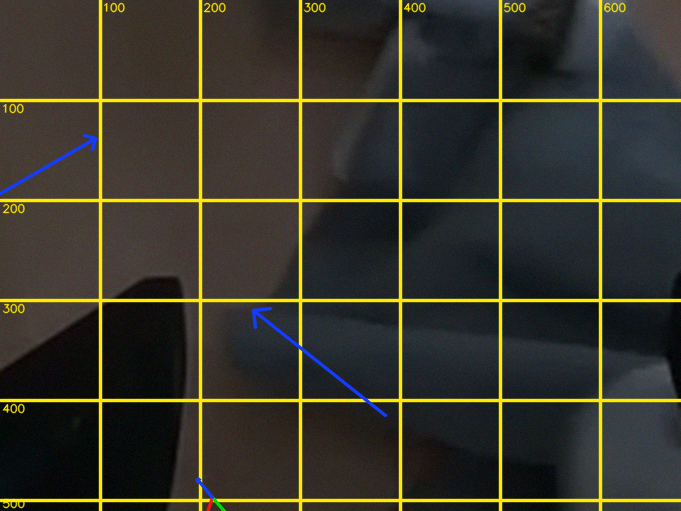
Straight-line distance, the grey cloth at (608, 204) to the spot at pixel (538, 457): six centimetres.
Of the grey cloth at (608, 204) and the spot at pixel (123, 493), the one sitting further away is the grey cloth at (608, 204).
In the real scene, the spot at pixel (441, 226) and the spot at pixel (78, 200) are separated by twelve centimetres, point to point.
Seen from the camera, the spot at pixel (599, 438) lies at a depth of twenty centimetres.
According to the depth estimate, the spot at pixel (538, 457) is twenty-five centimetres from the camera.
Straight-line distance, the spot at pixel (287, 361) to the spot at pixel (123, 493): sixteen centimetres.
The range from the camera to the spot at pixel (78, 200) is thirty-one centimetres.
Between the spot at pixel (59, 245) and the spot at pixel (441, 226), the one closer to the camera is the spot at pixel (441, 226).
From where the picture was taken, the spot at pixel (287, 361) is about twenty-four centimetres away.
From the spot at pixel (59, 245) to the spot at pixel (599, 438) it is eighteen centimetres.
